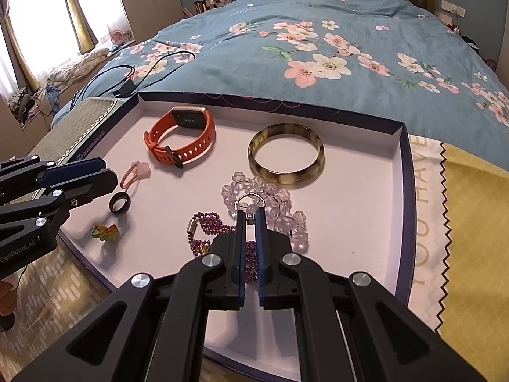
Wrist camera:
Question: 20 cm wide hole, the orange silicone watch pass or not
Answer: yes

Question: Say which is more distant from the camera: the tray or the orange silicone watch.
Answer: orange silicone watch

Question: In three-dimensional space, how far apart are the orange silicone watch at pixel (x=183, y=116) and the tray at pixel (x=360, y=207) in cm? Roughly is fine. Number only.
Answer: 18

